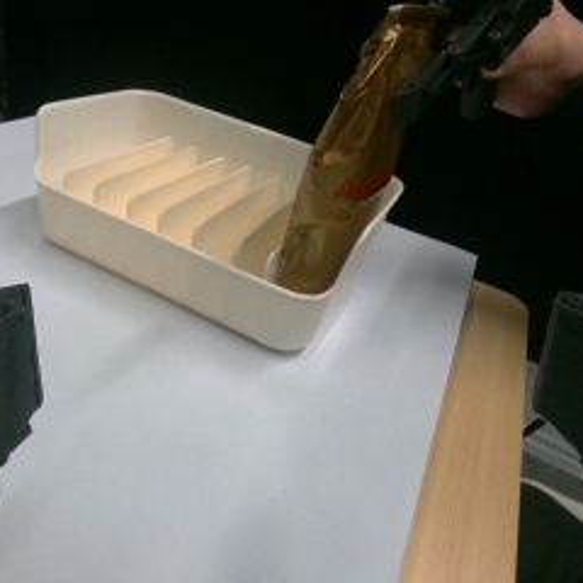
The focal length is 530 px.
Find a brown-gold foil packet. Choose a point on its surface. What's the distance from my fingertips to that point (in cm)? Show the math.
Where the fingertips would meet: pixel (283, 326), depth ≈ 11.4 cm
Brown-gold foil packet: pixel (351, 163), depth ≈ 28.2 cm
Forward = object depth - fingertip depth = 28.2 - 11.4 = 16.8 cm
Right of the fingertips ≈ 5.1 cm
Down from the fingertips ≈ -7.6 cm
Distance = √(forward² + right² + down²) = √(16.8² + 5.1² + (-7.6)²) = 19.1 cm
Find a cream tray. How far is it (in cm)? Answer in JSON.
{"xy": [200, 244], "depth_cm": 32.6}
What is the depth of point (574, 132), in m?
0.38
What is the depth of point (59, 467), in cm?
23.4
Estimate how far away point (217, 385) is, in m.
0.30
